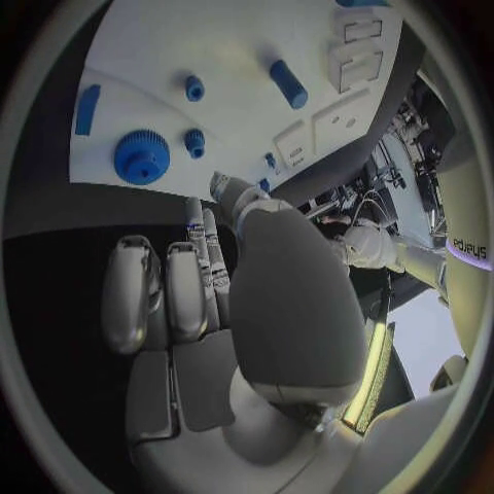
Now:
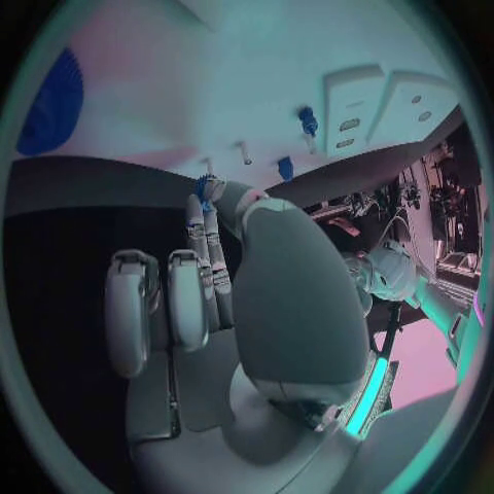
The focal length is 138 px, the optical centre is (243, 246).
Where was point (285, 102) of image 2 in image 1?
[256, 155]
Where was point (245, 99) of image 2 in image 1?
[237, 159]
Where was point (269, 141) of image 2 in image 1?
[251, 174]
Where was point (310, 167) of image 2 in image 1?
[282, 180]
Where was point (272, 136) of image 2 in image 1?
[252, 171]
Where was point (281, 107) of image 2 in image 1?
[255, 157]
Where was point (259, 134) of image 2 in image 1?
[245, 172]
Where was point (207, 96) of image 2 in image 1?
[220, 162]
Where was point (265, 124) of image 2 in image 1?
[247, 166]
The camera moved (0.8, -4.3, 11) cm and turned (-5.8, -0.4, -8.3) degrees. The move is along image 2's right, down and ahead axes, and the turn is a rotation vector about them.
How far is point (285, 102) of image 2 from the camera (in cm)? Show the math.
In image 1: (256, 155)
Lens distortion: too large to triangulate
Estimated depth ≈ 8.6 cm
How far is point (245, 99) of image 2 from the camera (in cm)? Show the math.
In image 1: (237, 159)
Lens distortion: too large to triangulate
Estimated depth ≈ 8.0 cm
